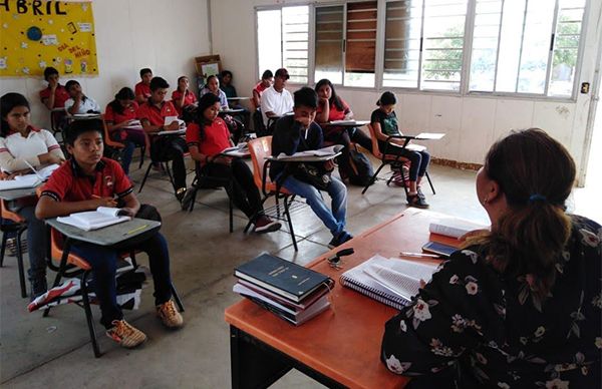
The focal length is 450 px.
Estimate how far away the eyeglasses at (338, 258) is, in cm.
160.0
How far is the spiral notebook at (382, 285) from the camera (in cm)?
139.5
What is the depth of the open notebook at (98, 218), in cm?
207.0
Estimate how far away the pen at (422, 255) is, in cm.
164.9
